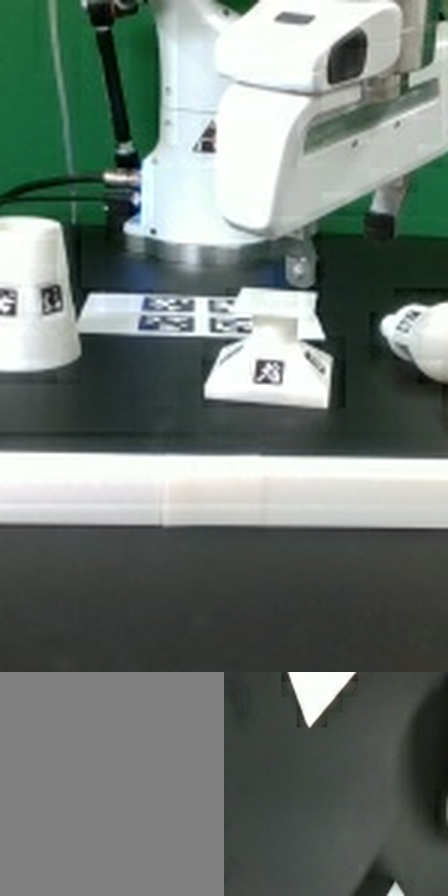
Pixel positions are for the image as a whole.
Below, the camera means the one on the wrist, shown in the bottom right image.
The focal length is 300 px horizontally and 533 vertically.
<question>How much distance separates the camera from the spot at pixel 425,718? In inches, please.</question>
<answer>Around 8.2 inches</answer>
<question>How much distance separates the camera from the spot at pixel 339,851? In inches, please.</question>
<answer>Around 8.0 inches</answer>
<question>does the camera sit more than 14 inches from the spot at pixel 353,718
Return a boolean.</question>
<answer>False</answer>
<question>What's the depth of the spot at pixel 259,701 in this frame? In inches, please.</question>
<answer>Around 6.9 inches</answer>
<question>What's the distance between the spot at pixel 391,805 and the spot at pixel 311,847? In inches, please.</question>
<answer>Around 2.2 inches</answer>
